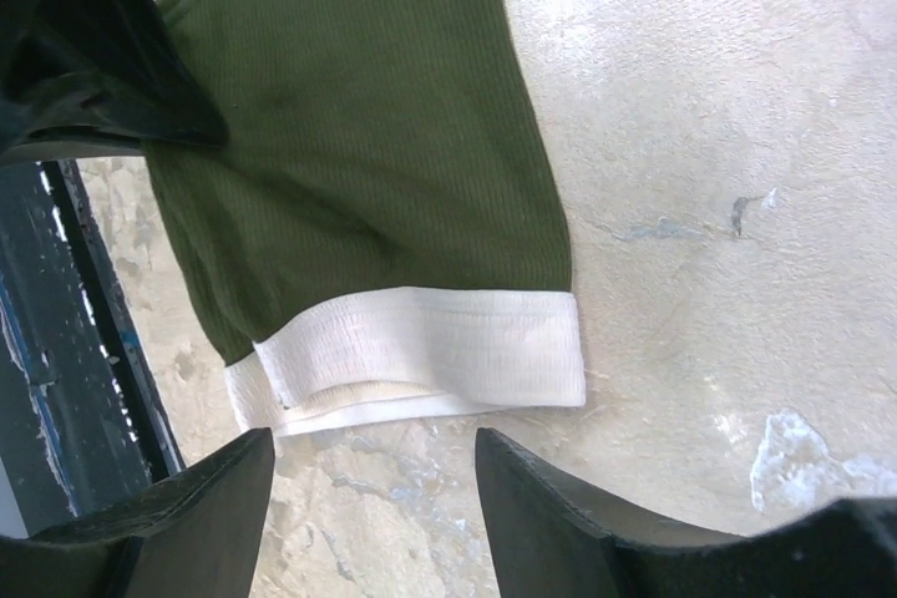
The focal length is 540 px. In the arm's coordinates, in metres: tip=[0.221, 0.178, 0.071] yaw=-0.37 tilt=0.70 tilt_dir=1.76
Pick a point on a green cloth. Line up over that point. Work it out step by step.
Green cloth: pixel (378, 187)
Spot straight below the gripper: (433, 382)
Error right in the image: about -0.022 m
Error up in the image: about 0.070 m
Image right, in the arm's axes = (cos(yaw), sin(yaw)) = (cos(-0.37), sin(-0.37)) = (0.932, -0.362)
Image up, in the arm's axes = (-sin(yaw), cos(yaw)) = (0.362, 0.932)
Move = error right * image right + error up * image up = -0.022 * (0.932, -0.362) + 0.070 * (0.362, 0.932) = (0.005, 0.073) m
Goal = tip + move = (0.221, 0.178) + (0.005, 0.073) = (0.226, 0.251) m
Distance to move = sqrt(0.005^2 + 0.073^2) = 0.073 m
Already lined up (within 0.02 m)? 0.073 >= 0.02, so no
